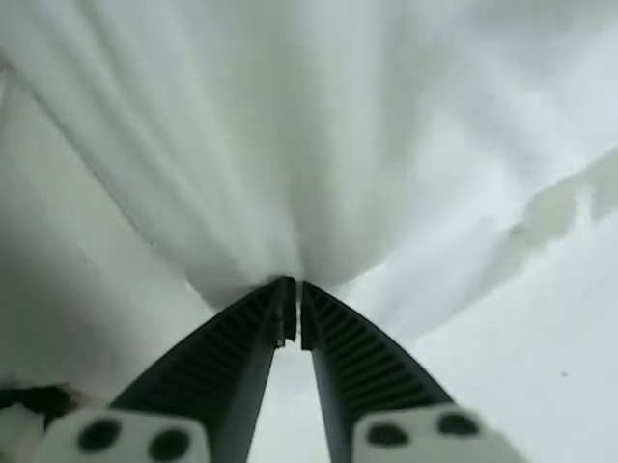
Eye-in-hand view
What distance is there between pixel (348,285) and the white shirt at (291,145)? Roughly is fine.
Looks like 5 centimeters.
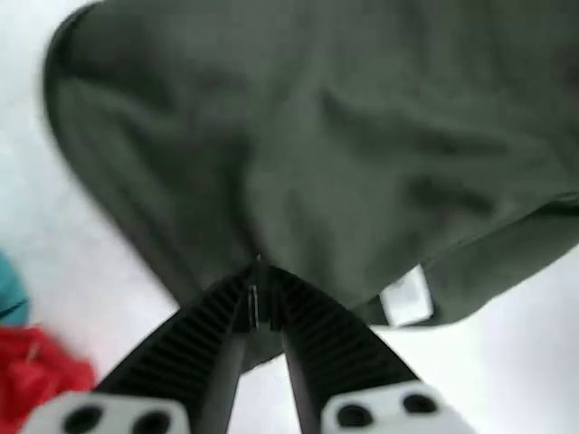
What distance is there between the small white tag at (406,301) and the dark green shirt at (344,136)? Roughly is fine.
Looks like 7 centimeters.
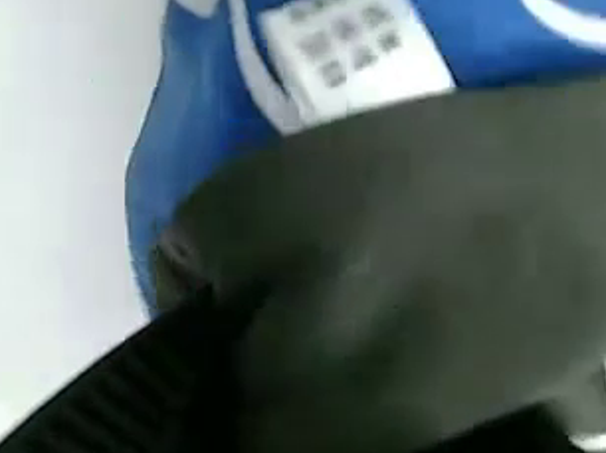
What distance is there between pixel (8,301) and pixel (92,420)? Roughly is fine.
Looks like 16 centimeters.
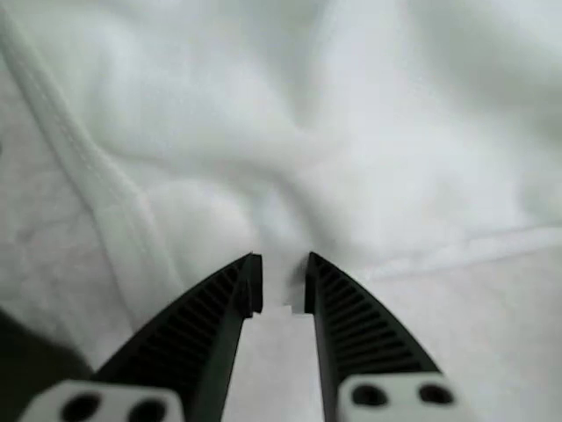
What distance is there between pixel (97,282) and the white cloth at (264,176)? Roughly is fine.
Looks like 7 centimeters.
